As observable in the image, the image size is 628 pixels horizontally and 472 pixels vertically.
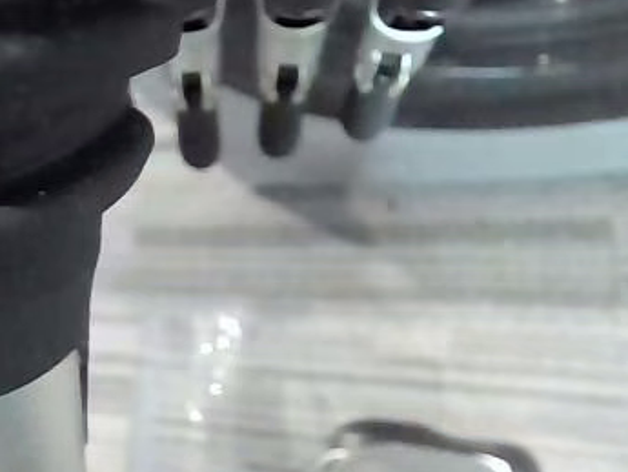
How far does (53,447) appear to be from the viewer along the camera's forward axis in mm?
67

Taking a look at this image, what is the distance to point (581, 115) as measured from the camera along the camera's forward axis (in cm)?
37.9

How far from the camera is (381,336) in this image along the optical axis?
56.8 cm

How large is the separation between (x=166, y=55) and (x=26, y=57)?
0.02m

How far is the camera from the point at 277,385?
59.4cm

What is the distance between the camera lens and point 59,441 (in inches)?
2.63

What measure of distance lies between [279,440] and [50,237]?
0.57 metres

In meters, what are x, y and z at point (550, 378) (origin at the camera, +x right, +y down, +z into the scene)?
(0.214, 0.130, 0.538)

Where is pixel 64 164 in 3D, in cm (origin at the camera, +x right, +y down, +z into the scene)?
(-2.7, -0.8, 5.6)

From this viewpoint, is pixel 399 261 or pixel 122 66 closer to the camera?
pixel 122 66

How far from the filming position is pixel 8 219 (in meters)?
0.05

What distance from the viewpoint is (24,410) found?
0.204 feet

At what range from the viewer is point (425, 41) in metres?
0.14

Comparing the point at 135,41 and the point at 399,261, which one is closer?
the point at 135,41

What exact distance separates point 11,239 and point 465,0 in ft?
0.30

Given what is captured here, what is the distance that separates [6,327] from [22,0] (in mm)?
35

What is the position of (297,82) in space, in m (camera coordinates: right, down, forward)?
(-0.004, -0.038, 0.137)

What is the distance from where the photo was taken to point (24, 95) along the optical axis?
0.149 ft

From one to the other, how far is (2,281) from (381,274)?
20.83 inches

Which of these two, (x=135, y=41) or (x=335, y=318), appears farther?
(x=335, y=318)

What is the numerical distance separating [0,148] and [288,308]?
55.6cm
